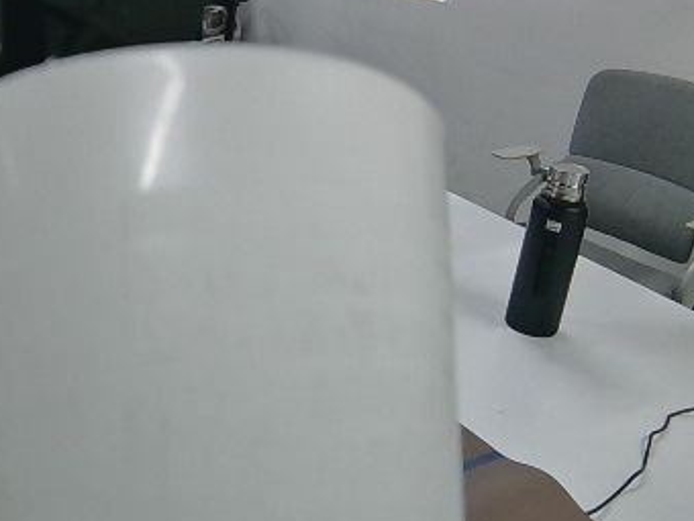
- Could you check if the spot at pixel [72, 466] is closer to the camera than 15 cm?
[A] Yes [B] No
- A
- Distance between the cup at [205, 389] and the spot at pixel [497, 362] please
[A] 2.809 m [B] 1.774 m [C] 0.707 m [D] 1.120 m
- D
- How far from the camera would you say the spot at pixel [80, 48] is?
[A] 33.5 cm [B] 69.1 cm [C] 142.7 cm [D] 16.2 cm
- D
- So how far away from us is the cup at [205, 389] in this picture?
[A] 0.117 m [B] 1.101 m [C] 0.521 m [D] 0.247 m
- A
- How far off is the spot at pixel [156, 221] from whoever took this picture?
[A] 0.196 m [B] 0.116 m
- B
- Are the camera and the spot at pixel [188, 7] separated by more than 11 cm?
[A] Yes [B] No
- A
